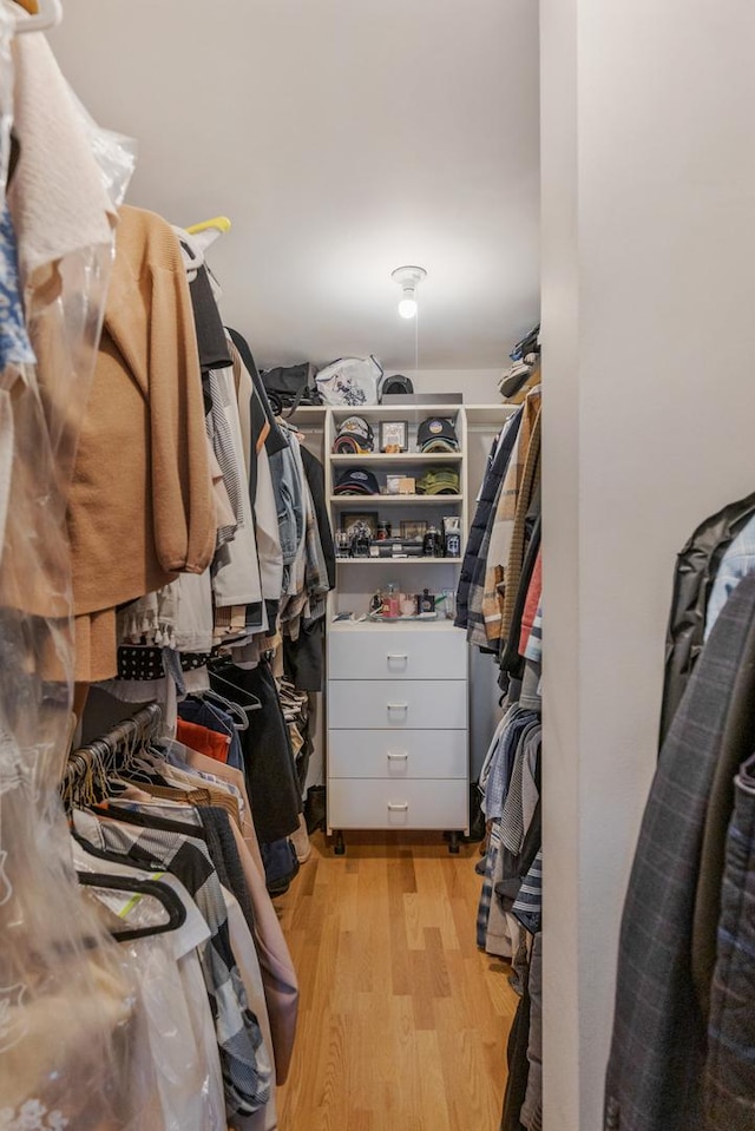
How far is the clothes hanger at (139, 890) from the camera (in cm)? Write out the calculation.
Opposite edges: (79, 884), (178, 896)
True size ≈ 11.7 cm
Size in the image = sqrt((178 - 79)^2 + (896 - 884)^2) = 100 px
Focal length ≈ 600 px
Distance = focal length * true size / size in the image = 600 * 11.7 / 100 = 70.2 cm
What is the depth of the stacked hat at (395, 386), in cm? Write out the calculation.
Opposite edges: (380, 386), (413, 386)
True size ≈ 15.3 cm
Size in the image = 413 - 380 = 33 px
Distance = focal length * true size / size in the image = 600 * 15.3 / 33 = 278.2 cm
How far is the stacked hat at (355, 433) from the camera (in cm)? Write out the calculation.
Opposite edges: (334, 438), (374, 437)
True size ≈ 18.3 cm
Size in the image = sqrt((374 - 334)^2 + (438 - 437)^2) = 40 px
Distance = focal length * true size / size in the image = 600 * 18.3 / 40 = 274.5 cm
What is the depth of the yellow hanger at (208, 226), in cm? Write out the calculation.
Opposite edges: (186, 227), (231, 223)
True size ≈ 7.6 cm
Size in the image = sqrt((231 - 186)^2 + (227 - 223)^2) = 45 px
Distance = focal length * true size / size in the image = 600 * 7.6 / 45 = 101.3 cm
